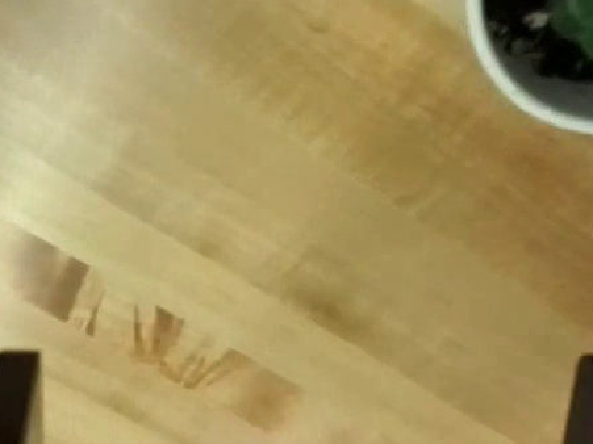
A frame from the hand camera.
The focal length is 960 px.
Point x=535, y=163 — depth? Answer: approximately 30.9 centimetres
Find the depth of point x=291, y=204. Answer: approximately 31.1 centimetres
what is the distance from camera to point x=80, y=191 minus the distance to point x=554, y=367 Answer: approximately -5.1 centimetres
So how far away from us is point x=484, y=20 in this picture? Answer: approximately 24.0 centimetres
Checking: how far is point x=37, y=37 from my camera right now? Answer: approximately 27.5 centimetres
